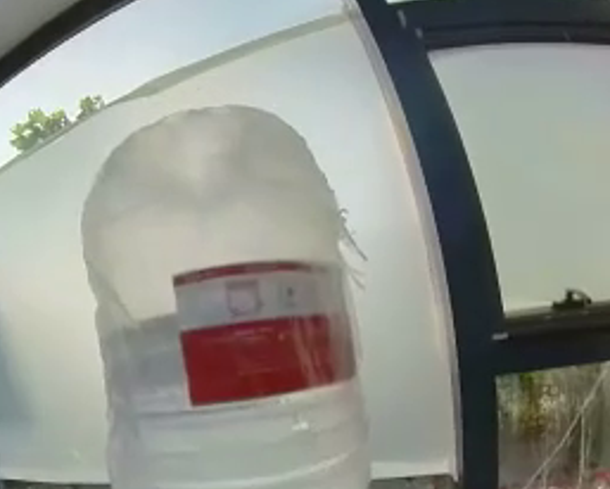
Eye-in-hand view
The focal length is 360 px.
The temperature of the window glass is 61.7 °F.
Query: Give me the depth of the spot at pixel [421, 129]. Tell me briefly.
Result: About 85.4cm from the camera.
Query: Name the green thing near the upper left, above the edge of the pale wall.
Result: Leaves of a plant or tree
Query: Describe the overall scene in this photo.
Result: A large, clear plastic container with a label stands upside down or upright close to the camera, in front of a window with dark frames. Behind the glass there is a pale wall, with some green leaves and a strip of bright sky above it.
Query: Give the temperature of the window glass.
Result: 61.7 °F
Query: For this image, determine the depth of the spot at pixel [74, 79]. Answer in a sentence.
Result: I'd estimate 120.9cm.
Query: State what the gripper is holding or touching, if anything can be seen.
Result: No gripper fingers are visible, so nothing can be seen being held or touched.
